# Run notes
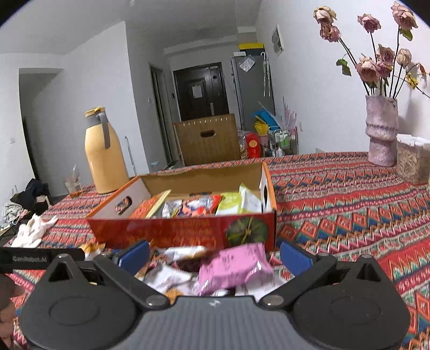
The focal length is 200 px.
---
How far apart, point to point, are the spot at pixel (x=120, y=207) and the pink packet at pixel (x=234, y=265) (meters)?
0.30 metres.

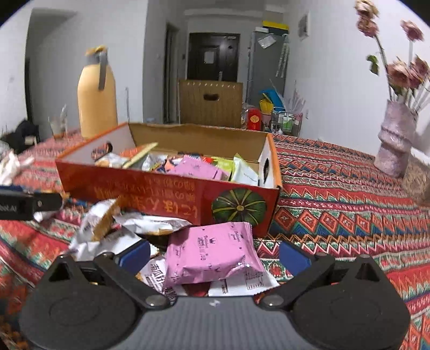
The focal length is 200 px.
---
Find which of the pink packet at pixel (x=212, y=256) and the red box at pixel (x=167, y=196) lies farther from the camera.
The red box.

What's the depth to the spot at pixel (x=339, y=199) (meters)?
0.31 metres.

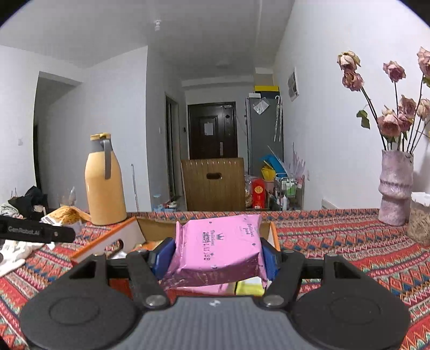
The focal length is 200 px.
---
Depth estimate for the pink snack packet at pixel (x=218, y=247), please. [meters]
0.12 metres.

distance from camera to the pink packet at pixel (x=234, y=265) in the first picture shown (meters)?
0.21 metres.

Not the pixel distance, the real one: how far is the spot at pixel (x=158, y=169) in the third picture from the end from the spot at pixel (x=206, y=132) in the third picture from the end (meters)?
2.21 metres.

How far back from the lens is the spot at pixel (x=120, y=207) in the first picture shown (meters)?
0.40 metres.

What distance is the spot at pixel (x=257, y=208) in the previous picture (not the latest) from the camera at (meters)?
0.21 metres.

